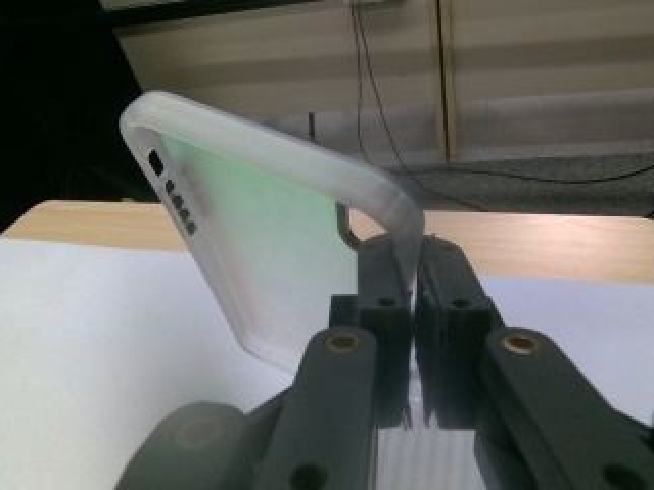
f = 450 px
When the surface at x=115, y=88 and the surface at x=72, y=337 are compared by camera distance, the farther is the surface at x=115, y=88.
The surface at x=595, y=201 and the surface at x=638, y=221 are 111.0 cm apart.
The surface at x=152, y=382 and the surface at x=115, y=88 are 112.1 cm apart.
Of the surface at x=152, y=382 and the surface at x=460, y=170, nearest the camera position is the surface at x=152, y=382.
